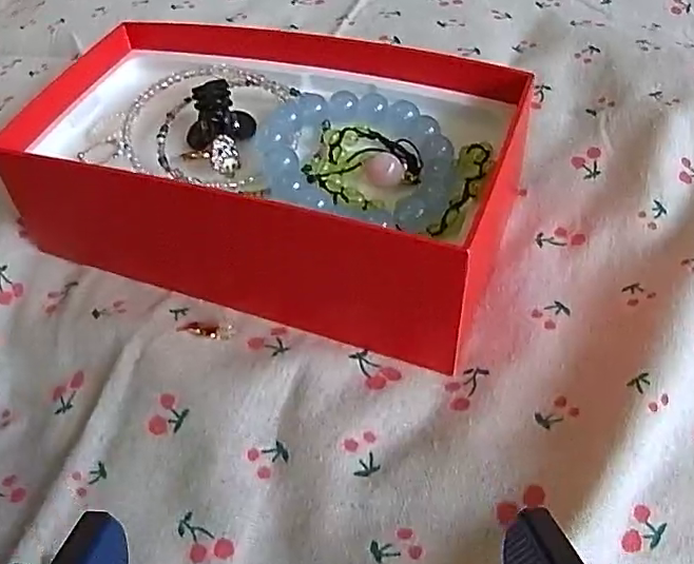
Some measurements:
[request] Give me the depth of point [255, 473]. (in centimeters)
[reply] 18
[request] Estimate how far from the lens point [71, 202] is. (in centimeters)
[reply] 21
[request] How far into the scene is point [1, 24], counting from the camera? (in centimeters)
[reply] 40
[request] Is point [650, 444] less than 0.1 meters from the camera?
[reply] no
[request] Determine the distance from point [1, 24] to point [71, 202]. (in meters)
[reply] 0.29
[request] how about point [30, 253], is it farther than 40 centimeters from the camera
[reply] no
